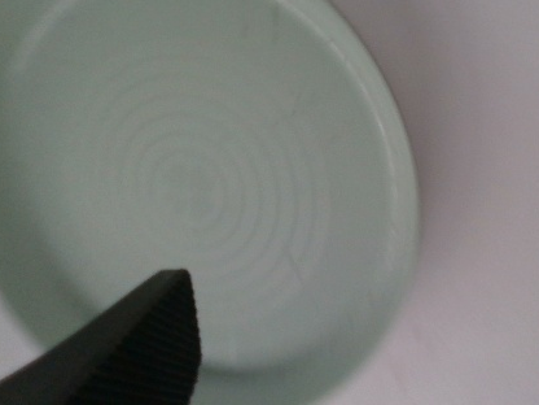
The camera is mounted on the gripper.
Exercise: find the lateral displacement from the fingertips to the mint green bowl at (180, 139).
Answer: Maybe 7.3 cm to the left.
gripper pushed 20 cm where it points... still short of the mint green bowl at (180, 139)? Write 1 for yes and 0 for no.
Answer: 0
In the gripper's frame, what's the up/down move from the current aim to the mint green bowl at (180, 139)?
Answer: About 1.0 cm up.
